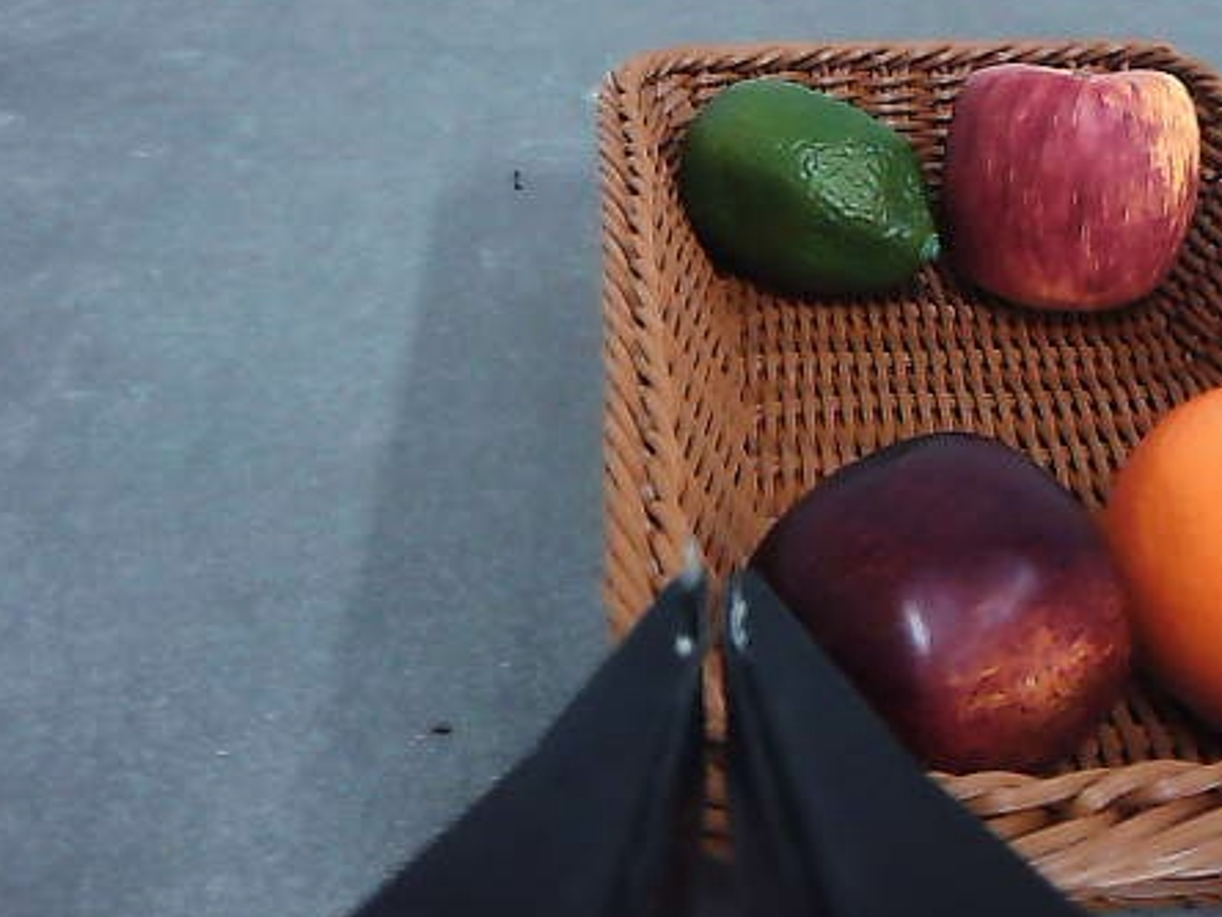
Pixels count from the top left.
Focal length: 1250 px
From the camera's view, to catch the red apple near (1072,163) before it topples sideways into the green avocado-like fruit near (805,196), put the support on its right or left side?

left

If this photo were flipped top to bottom, would the red apple appear to the left or right of the green avocado-like fruit near (805,196)?

right

